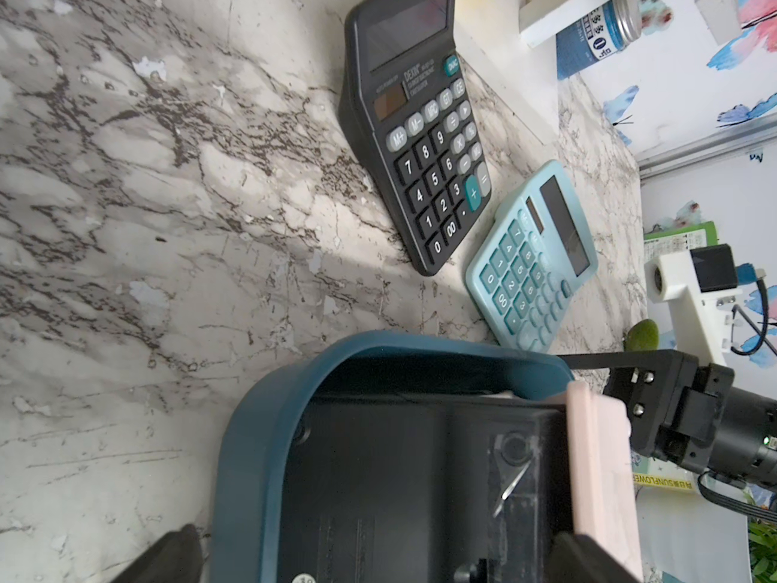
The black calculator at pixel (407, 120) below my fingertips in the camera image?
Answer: no
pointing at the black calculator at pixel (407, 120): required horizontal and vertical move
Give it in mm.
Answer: 19 millimetres to the right, then 81 millimetres up
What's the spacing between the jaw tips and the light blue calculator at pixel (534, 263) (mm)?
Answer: 292 millimetres
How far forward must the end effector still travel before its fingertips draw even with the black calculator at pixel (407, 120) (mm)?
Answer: 198 millimetres
